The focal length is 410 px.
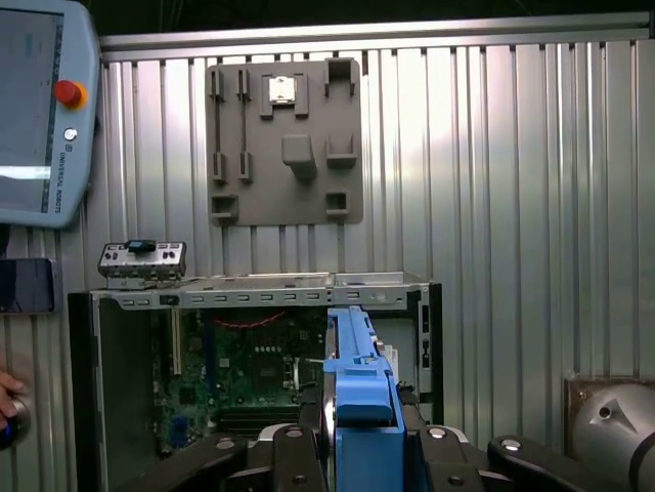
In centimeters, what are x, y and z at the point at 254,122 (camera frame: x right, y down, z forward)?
(-9.8, -17.3, 54.4)

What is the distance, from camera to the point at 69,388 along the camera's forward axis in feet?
1.864

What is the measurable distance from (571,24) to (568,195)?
0.228 meters

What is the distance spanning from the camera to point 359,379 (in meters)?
0.139

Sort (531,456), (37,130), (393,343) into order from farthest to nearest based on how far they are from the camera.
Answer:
(37,130)
(393,343)
(531,456)

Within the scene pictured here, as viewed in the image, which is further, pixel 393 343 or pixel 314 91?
pixel 314 91

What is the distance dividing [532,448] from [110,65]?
650 mm

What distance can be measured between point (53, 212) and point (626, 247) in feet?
2.509

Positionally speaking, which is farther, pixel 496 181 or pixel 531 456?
pixel 496 181

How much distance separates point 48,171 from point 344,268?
0.410 metres

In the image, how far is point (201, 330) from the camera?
0.539m

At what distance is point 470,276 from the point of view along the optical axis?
54.8cm

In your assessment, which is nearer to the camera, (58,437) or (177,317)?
(177,317)

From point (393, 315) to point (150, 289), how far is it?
0.837ft

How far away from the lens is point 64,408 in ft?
1.868

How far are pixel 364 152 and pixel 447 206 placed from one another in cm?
13.4

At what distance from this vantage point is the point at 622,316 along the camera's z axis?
54.3cm

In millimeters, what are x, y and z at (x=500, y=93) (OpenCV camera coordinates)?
(235, -212, 543)

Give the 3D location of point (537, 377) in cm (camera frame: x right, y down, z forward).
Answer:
(28.8, 17.3, 54.9)

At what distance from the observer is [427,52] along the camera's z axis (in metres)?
0.544

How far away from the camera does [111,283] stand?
1.425ft

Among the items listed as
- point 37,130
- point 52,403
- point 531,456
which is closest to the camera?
point 531,456

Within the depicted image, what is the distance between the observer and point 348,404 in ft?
0.408
